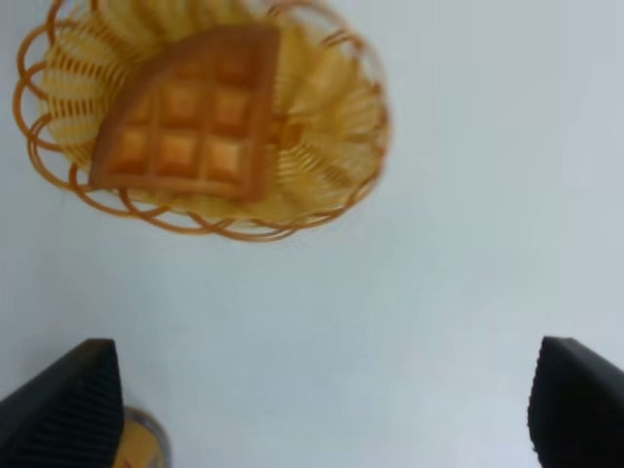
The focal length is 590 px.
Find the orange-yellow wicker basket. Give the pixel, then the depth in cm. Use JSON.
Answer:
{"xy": [323, 146], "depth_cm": 31.5}

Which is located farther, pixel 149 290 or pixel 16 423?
pixel 149 290

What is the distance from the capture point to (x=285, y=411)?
34.6cm

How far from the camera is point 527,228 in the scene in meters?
0.336

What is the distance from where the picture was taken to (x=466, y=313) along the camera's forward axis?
0.341 m

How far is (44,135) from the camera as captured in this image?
1.063ft

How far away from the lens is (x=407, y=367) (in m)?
0.344

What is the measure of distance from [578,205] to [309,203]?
0.150 metres

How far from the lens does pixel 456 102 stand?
32.7 cm

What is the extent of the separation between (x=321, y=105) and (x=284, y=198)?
2.06 inches

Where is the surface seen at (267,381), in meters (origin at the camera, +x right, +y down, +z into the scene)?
(-0.027, 0.085, 0.344)

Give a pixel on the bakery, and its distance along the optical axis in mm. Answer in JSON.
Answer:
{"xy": [194, 115], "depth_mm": 272}

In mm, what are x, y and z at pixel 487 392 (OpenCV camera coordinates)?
(101, 91, 346)

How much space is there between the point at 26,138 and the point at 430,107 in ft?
0.723

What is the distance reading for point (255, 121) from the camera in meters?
0.274

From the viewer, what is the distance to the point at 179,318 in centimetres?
34.0

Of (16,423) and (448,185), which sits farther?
(448,185)

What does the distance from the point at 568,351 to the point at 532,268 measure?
24.0 cm

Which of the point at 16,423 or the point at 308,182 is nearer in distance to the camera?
the point at 16,423
